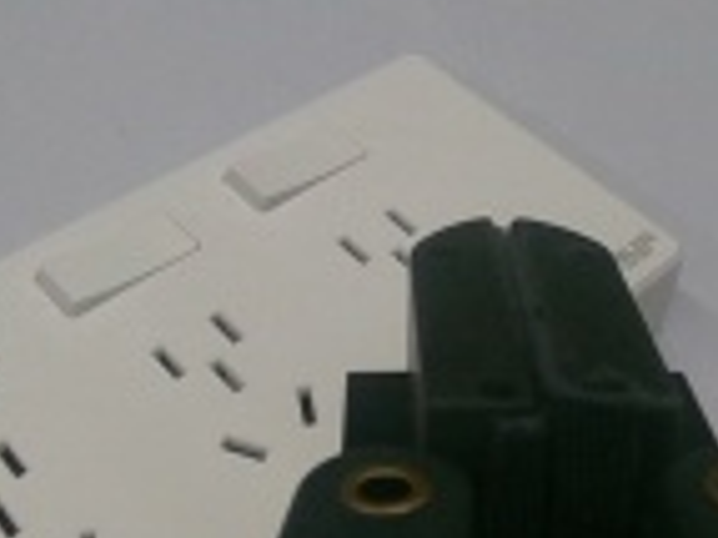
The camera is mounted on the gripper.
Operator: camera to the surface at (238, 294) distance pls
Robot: Its depth is about 213 mm.
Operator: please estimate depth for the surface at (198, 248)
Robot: 220 mm from the camera.
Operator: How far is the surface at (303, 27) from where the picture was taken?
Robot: 315 mm, roughly.
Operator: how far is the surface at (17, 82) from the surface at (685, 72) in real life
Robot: Around 186 mm.
